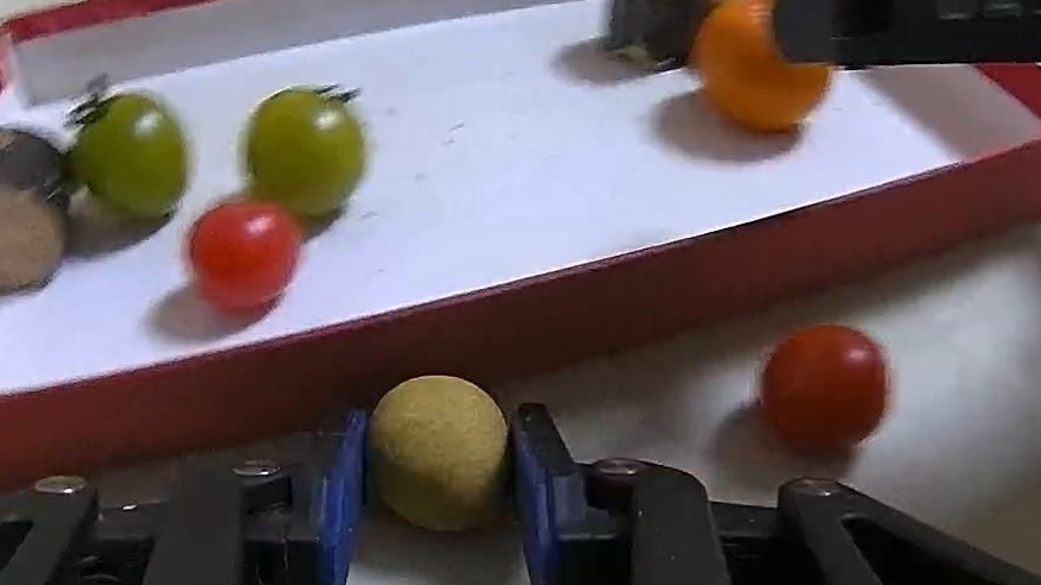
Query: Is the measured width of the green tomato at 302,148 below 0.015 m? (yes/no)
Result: no
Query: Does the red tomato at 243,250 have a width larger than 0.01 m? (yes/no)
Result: yes
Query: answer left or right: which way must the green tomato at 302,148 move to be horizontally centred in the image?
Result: right
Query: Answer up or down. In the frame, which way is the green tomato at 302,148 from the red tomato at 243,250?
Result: up
